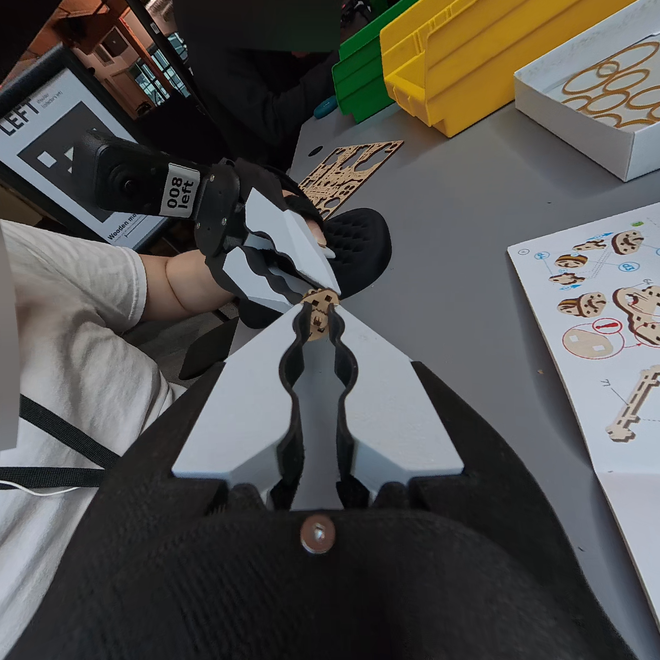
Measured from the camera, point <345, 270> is 27.1 centimetres away.
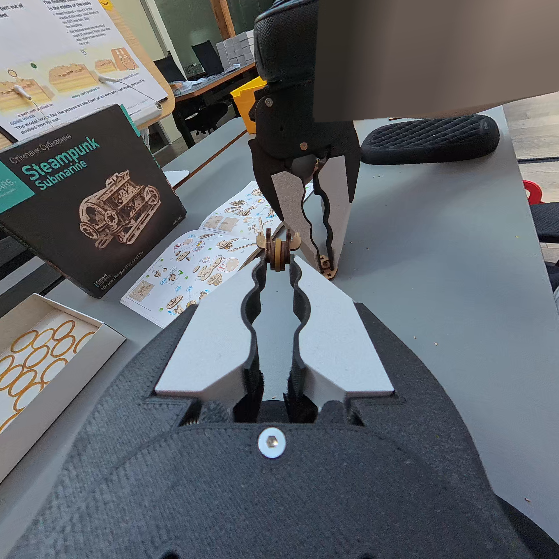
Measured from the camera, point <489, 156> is 31.6 centimetres away.
